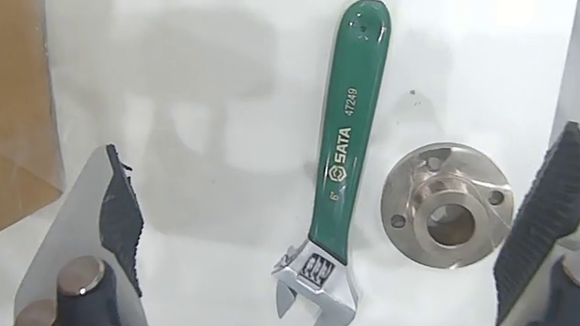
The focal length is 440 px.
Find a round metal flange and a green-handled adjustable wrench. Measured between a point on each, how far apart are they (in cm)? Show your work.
Round metal flange: pixel (445, 217), depth ≈ 17.5 cm
Green-handled adjustable wrench: pixel (353, 107), depth ≈ 18.0 cm
Gap across the image ≈ 5.8 cm
Depth gap = 18.0 - 17.5 = 0.5 cm
Distance = √(gap across the image² + depth gap²) = √(5.8² + 0.5²) = 5.8 cm
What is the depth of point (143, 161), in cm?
21.1
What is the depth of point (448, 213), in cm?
17.4
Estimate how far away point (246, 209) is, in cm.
20.9
